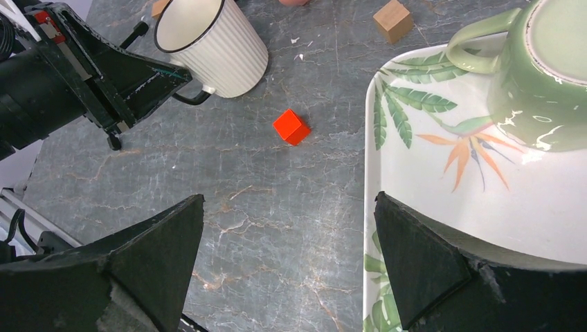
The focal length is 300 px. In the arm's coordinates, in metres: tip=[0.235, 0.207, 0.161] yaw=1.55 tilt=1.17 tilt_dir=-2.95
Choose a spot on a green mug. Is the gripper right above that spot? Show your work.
Green mug: pixel (536, 97)
Spot straight below the gripper: (361, 218)
Gap right in the image ≈ 0.124 m
Gap up in the image ≈ 0.061 m
Image right, in the arm's axes = (cos(yaw), sin(yaw)) = (cos(1.55), sin(1.55)) = (0.021, 1.000)
Image up, in the arm's axes = (-sin(yaw), cos(yaw)) = (-1.000, 0.021)
Move = gap right × image right + gap up × image up = 0.124 × (0.021, 1.000) + 0.061 × (-1.000, 0.021) = (-0.058, 0.125) m
Goal = tip + move = (0.235, 0.207) + (-0.058, 0.125) = (0.177, 0.332) m
Distance to move = √((-0.058)² + 0.125²) = 0.138 m
Lined up (within 0.02 m)? 0.138 ≥ 0.02, so no
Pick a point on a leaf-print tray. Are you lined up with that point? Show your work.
Leaf-print tray: pixel (495, 188)
Spot straight below the gripper: (361, 218)
Gap right in the image ≈ 0.110 m
Gap up in the image ≈ 0.020 m
Image right, in the arm's axes = (cos(yaw), sin(yaw)) = (cos(1.55), sin(1.55)) = (0.021, 1.000)
Image up, in the arm's axes = (-sin(yaw), cos(yaw)) = (-1.000, 0.021)
Move = gap right × image right + gap up × image up = 0.110 × (0.021, 1.000) + 0.020 × (-1.000, 0.021) = (-0.018, 0.110) m
Goal = tip + move = (0.235, 0.207) + (-0.018, 0.110) = (0.217, 0.317) m
Distance to move = √((-0.018)² + 0.110²) = 0.111 m
Lined up (within 0.02 m)? 0.111 ≥ 0.02, so no
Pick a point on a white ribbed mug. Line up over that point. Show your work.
White ribbed mug: pixel (206, 36)
Spot straight below the gripper: (361, 218)
Gap right in the image ≈ -0.110 m
Gap up in the image ≈ 0.164 m
Image right, in the arm's axes = (cos(yaw), sin(yaw)) = (cos(1.55), sin(1.55)) = (0.021, 1.000)
Image up, in the arm's axes = (-sin(yaw), cos(yaw)) = (-1.000, 0.021)
Move = gap right × image right + gap up × image up = -0.110 × (0.021, 1.000) + 0.164 × (-1.000, 0.021) = (-0.166, -0.107) m
Goal = tip + move = (0.235, 0.207) + (-0.166, -0.107) = (0.069, 0.100) m
Distance to move = √((-0.166)² + (-0.107)²) = 0.197 m
Lined up to begin with (within 0.02 m)? 0.197 ≥ 0.02, so no
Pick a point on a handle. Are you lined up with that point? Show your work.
Handle: pixel (475, 63)
Spot straight below the gripper: (361, 218)
Gap right in the image ≈ 0.107 m
Gap up in the image ≈ 0.126 m
Image right, in the arm's axes = (cos(yaw), sin(yaw)) = (cos(1.55), sin(1.55)) = (0.021, 1.000)
Image up, in the arm's axes = (-sin(yaw), cos(yaw)) = (-1.000, 0.021)
Move = gap right × image right + gap up × image up = 0.107 × (0.021, 1.000) + 0.126 × (-1.000, 0.021) = (-0.124, 0.110) m
Goal = tip + move = (0.235, 0.207) + (-0.124, 0.110) = (0.111, 0.317) m
Distance to move = √((-0.124)² + 0.110²) = 0.166 m
Lined up (within 0.02 m)? 0.166 ≥ 0.02, so no
